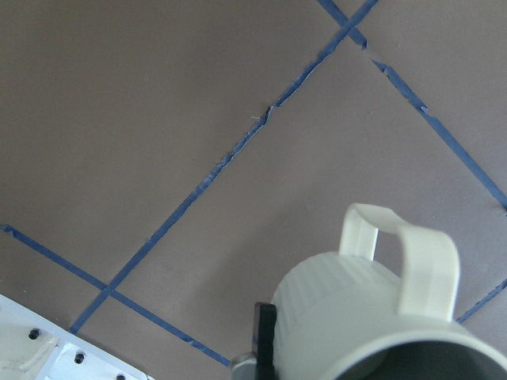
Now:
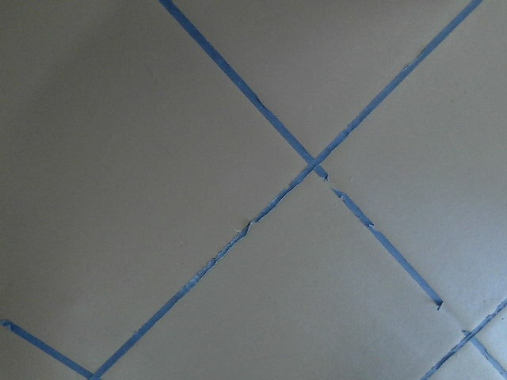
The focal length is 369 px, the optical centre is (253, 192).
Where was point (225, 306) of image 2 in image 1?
[246, 211]
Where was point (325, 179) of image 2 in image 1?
[363, 47]
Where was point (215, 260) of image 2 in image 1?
[230, 155]
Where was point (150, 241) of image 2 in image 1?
[152, 132]
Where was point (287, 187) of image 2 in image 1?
[315, 59]
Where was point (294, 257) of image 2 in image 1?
[326, 151]
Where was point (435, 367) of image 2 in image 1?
[500, 286]
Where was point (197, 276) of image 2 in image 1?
[211, 175]
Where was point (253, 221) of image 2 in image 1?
[273, 105]
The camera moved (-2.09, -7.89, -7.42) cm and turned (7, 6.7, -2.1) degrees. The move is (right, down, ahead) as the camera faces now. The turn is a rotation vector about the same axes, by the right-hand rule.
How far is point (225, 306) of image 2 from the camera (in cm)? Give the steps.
Match in image 1: (246, 211)
Lens distortion: small
With the camera's turn undone = (246, 211) rotated by (-7, -6.7, 2.1) degrees = (201, 256)
Shift in y = 256 - 306 = -50 px
Pixels from centre = 256 - 192 = 64 px
Depth = (focal length * move down - pixels from centre * move ahead) / shift = (369 * (-7.89) - 64 * (-7.42)) / (-50) = (-2911.41 - (-474.88)) / (-50) = -2436.53 / (-50) = 48.7 cm
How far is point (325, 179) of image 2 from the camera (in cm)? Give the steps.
Match in image 1: (363, 47)
Lens distortion: small
With the camera's turn undone = (363, 47) rotated by (-7, -6.7, 2.1) degrees = (318, 103)
Shift in y = 103 - 179 = -76 px
Pixels from centre = 103 - 192 = -89 px
Depth = (focal length * move down - pixels from centre * move ahead) / shift = (369 * (-7.89) - (-89) * (-7.42)) / (-76) = (-2911.41 - 660.38) / (-76) = -3571.79 / (-76) = 47.0 cm
